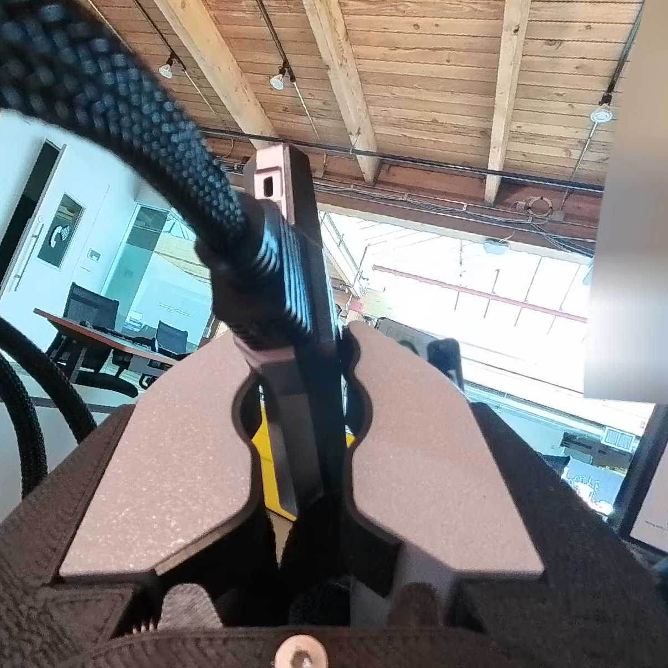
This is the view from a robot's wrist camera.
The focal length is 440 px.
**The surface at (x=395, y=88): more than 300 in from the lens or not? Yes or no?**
No.

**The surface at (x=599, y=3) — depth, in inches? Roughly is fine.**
Approximately 106 in.

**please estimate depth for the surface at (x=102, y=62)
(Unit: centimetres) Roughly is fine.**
Approximately 5 cm.

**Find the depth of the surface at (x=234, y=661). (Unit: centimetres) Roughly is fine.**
Approximately 5 cm.

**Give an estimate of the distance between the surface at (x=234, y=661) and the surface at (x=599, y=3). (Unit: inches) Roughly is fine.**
Approximately 140 in.

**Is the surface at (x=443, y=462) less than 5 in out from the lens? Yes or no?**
Yes.

